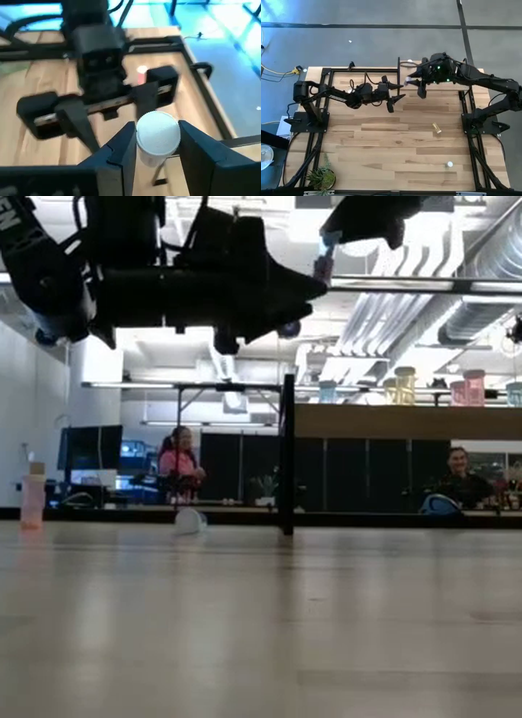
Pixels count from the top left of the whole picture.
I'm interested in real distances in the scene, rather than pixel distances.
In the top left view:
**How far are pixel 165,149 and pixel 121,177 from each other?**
3.5 cm.

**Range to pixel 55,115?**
18.7 cm.

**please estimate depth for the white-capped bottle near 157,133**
9.3 cm.

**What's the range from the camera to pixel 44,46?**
63.0 cm.

